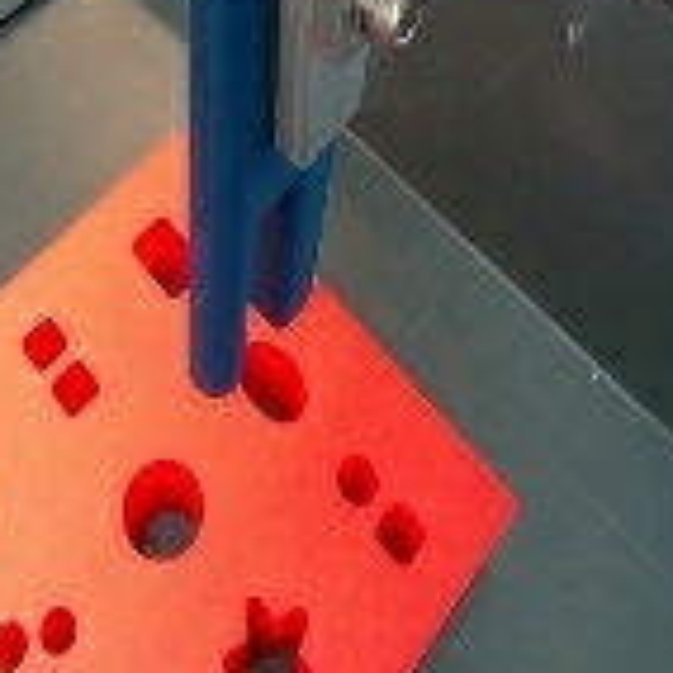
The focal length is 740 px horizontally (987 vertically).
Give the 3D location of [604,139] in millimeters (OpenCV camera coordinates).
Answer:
(135, -76, 392)

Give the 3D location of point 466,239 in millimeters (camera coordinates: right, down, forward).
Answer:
(78, -46, 465)

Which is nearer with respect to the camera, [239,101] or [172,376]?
[239,101]

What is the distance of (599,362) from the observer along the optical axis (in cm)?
44.4

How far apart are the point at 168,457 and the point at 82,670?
75mm

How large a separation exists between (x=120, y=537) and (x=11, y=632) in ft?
0.17

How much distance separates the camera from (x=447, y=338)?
43.8 cm

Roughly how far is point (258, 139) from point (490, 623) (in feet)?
0.95

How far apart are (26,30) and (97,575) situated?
0.32 meters

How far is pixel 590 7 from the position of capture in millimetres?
370

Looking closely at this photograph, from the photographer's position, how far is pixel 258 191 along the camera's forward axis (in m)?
0.15

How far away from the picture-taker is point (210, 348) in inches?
6.94

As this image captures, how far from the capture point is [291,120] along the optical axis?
0.13m

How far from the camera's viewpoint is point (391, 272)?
0.45m

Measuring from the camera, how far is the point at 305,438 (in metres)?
0.35

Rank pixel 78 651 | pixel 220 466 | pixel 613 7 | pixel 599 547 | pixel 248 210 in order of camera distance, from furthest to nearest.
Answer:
pixel 599 547, pixel 613 7, pixel 220 466, pixel 78 651, pixel 248 210

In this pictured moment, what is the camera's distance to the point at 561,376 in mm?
439

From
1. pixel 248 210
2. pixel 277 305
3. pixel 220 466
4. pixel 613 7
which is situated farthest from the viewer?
pixel 613 7

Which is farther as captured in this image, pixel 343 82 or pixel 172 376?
pixel 172 376

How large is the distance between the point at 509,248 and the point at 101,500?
0.26m

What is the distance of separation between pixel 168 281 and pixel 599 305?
0.24 metres

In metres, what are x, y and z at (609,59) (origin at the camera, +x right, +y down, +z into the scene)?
(0.133, -0.103, 0.375)
